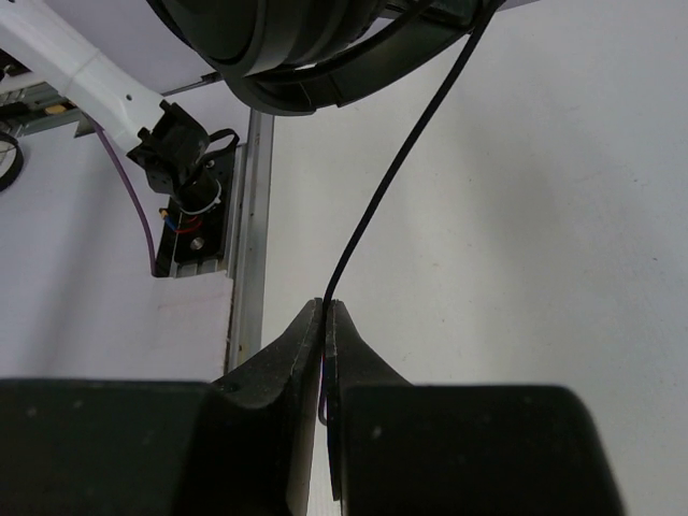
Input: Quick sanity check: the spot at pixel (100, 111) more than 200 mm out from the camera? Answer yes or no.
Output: yes
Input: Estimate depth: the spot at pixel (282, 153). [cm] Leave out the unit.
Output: 63.0
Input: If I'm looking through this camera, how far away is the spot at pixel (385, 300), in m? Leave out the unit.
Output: 0.460
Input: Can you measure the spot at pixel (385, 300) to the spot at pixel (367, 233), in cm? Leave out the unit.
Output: 9.4
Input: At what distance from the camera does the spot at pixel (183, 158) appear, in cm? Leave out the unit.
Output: 50.1
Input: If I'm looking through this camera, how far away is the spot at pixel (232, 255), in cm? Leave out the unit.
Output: 55.1
